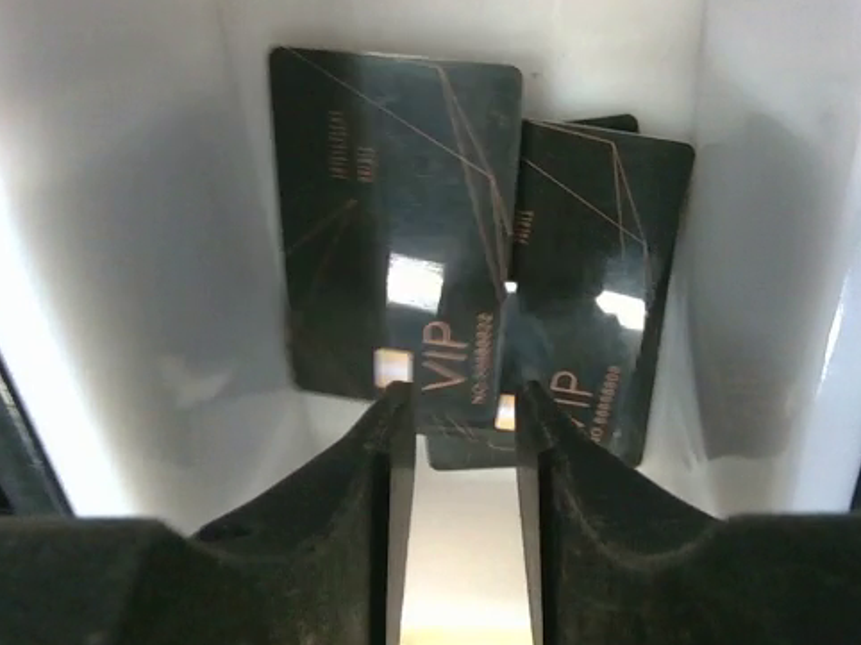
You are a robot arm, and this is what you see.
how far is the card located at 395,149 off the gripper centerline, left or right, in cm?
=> left 1.4cm
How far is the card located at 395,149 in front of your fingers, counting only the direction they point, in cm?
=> 4.0cm
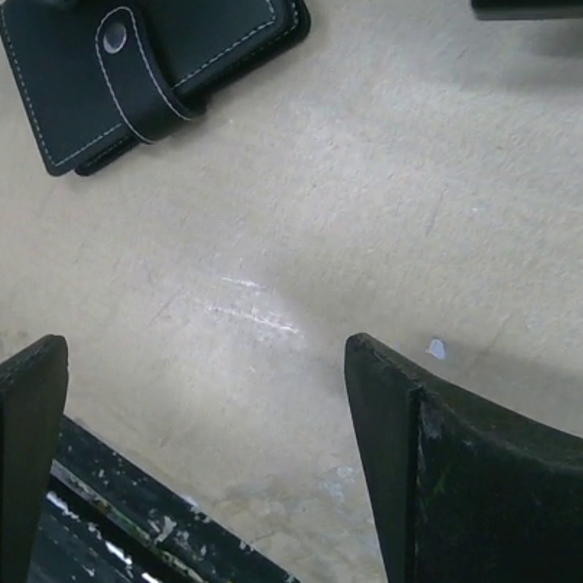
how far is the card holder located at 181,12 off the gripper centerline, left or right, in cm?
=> left 0.7cm
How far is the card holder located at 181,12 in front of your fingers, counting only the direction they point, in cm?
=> 9.0cm
